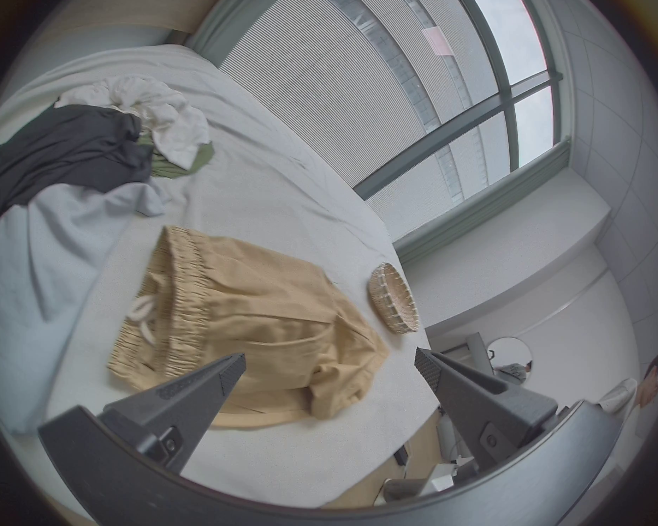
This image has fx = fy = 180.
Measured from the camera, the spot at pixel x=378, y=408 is 35 cm away.
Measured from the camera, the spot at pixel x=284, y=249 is 38 cm away.
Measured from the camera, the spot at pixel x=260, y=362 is 16 cm away.
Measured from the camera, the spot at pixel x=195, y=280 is 14 cm away.
